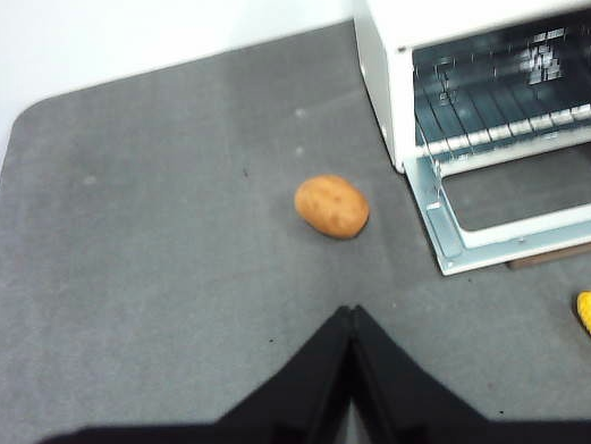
(1) What is the distance between the camera and the oven? Roughly is fine. Write numbers in words.
Solution: Twenty-six inches
(2) Edge to edge, how wide is the potato? Roughly is fine. Write numbers in words.
Solution: Three inches
(3) How far is the potato from where the picture was taken? Roughly is fine. Write numbers in words.
Solution: Twenty-two inches
(4) Please determine how far apart the oven at (523,94) and the potato at (331,204) are. Roughly is fine. Write numbers in words.
Solution: Eleven inches
